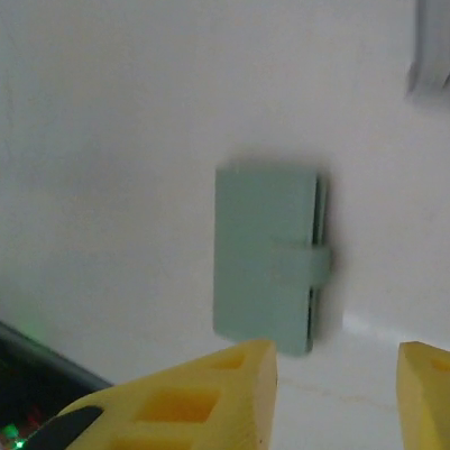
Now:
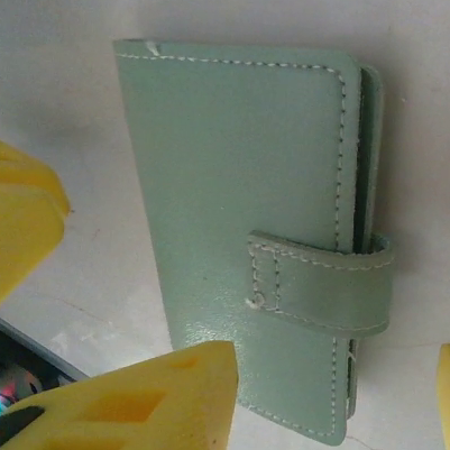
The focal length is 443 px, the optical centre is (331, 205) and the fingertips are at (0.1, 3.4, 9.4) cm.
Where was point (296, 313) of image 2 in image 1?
[287, 278]
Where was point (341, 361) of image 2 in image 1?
[303, 305]
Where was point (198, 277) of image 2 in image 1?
[241, 271]
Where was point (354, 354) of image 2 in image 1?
[312, 299]
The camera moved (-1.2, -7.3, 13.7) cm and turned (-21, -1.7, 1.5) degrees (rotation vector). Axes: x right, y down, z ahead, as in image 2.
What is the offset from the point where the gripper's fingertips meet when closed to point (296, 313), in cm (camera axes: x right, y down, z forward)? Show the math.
Match in image 1: (287, 278)
Lens distortion: small
With the camera's turn undone = (287, 278) rotated by (21, 1.7, -1.5) degrees = (300, 115)
Shift in y = 115 - 313 = -198 px
Pixels from centre = 115 - 205 = -90 px
Depth = (focal length · move down - pixels from centre · move ahead) / shift = (443 · (-7.3) - (-90) · 13.7) / (-198) = (-3233.9 - (-1233)) / (-198) = -2000.9 / (-198) = 10.1 cm
Right of the camera = (x - centre x) · depth / focal length = (296 - 331) · 10.1 / 443 = -0.8 cm
Down from the camera = (y - centre y) · depth / focal length = (313 - 205) · 10.1 / 443 = 2.5 cm
Offset = (right, down, depth) - fingertips = (-0.8, 2.5, 10.1) - (0.1, 3.4, 9.4) = (-0.9, -0.9, 0.7) cm
Would closing now pinch that exact spot? maybe
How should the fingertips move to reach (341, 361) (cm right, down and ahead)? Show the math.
Match in image 1: (303, 305)
Lens distortion: small
With the camera's turn undone = (303, 305) rotated by (21, 1.7, -1.5) degrees = (317, 141)
Shift in y = 141 - 361 = -220 px
Pixels from centre = 141 - 205 = -64 px
Depth = (focal length · move down - pixels from centre · move ahead) / shift = (443 · (-7.3) - (-64) · 13.7) / (-220) = (-3233.9 - (-876.8)) / (-220) = -2357.1 / (-220) = 10.7 cm
Right of the camera = (x - centre x) · depth / focal length = (341 - 331) · 10.7 / 443 = 0.2 cm
Down from the camera = (y - centre y) · depth / focal length = (361 - 205) · 10.7 / 443 = 3.8 cm
Offset = (right, down, depth) - fingertips = (0.2, 3.8, 10.7) - (0.1, 3.4, 9.4) = (0.1, 0.4, 1.3) cm
Would closing now pinch that exact spot? maybe
